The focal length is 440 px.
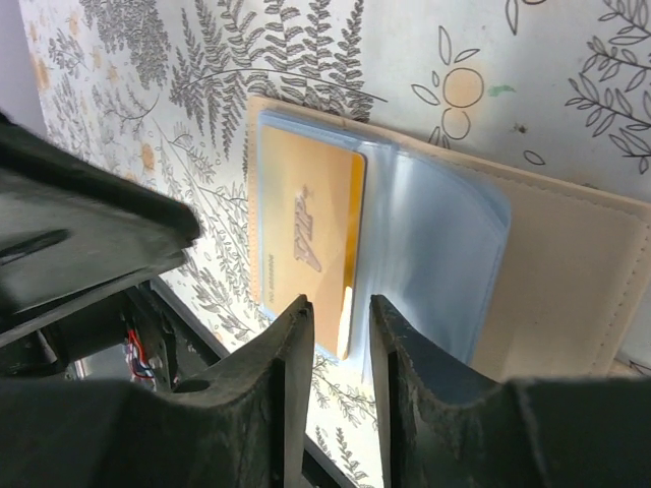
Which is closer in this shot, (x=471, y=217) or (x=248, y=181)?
(x=471, y=217)

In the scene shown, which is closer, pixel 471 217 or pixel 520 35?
pixel 520 35

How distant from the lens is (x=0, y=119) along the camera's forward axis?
6.59 inches

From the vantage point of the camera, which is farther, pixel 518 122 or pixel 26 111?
pixel 26 111

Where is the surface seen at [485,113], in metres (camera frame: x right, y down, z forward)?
(0.044, -0.036, 0.119)

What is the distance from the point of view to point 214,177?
0.245m

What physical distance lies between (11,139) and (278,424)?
15.0 cm

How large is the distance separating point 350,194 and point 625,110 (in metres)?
0.086

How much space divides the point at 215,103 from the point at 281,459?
189mm

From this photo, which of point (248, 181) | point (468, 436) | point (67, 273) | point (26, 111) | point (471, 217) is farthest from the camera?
point (26, 111)

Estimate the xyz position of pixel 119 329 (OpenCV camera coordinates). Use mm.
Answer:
(-192, 80, 415)

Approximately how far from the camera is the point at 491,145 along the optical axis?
0.120m

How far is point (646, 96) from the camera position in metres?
0.091

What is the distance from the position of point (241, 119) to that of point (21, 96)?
496mm

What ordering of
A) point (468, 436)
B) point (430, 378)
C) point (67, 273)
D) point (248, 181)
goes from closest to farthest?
point (468, 436) < point (430, 378) < point (67, 273) < point (248, 181)

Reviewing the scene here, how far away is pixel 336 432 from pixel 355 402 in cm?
3.1

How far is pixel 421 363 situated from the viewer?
8.4cm

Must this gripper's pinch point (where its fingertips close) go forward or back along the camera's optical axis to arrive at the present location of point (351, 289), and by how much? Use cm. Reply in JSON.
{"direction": "forward", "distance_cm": 2.0}

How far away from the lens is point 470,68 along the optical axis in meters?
0.119

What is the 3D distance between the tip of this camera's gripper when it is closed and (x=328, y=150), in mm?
55

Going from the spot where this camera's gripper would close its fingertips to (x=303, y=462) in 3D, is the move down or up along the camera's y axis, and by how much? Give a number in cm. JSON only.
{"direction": "down", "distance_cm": 10.6}

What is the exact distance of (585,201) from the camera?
10.6cm

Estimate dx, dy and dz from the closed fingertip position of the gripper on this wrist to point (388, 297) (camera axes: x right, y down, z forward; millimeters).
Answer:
(17, -1, 9)

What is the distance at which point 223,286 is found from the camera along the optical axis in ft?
0.896

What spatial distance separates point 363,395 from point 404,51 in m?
0.142

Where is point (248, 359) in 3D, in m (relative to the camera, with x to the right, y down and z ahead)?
(-0.015, 0.023, 0.088)

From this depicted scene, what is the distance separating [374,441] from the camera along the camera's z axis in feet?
0.654
